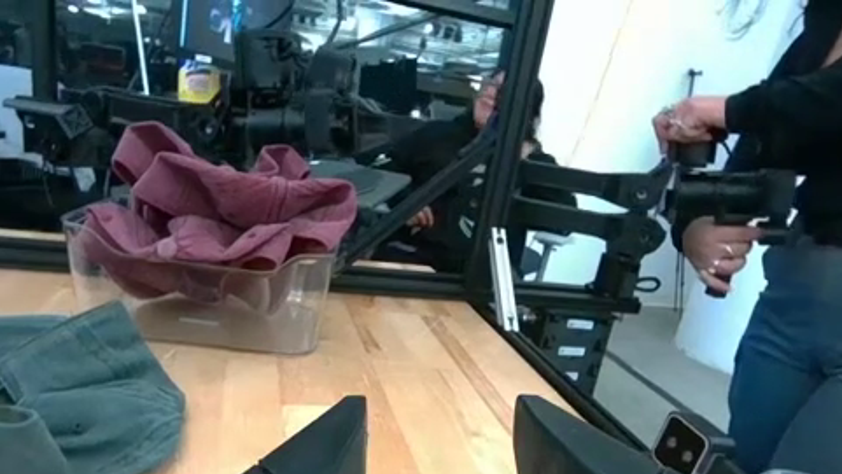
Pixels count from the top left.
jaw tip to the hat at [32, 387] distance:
40 cm
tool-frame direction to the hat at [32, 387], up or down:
down
